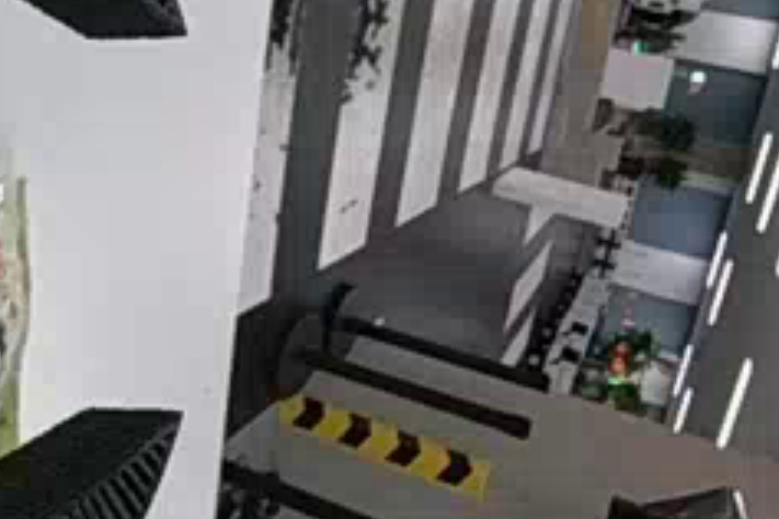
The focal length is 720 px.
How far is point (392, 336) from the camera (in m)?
2.859
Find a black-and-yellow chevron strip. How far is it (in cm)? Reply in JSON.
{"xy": [373, 438], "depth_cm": 249.0}
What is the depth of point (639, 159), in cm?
1390.8
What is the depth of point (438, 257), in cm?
414.6
